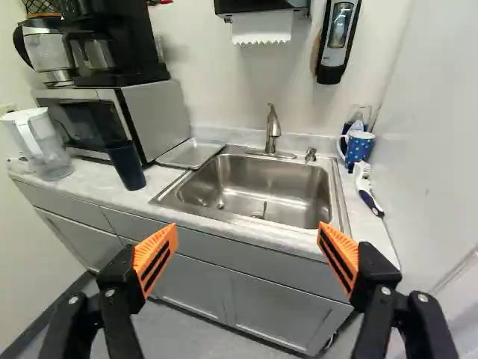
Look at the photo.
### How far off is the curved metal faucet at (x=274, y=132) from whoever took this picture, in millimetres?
810 millimetres.

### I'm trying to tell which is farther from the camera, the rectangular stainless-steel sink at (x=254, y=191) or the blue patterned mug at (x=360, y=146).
The rectangular stainless-steel sink.

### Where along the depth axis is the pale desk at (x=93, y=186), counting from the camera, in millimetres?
679 millimetres.

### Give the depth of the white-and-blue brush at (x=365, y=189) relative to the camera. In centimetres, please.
61.5 centimetres.

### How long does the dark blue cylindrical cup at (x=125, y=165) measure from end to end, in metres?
0.181 metres.

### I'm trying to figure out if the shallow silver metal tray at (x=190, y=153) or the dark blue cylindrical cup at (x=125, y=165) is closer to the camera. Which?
The dark blue cylindrical cup.

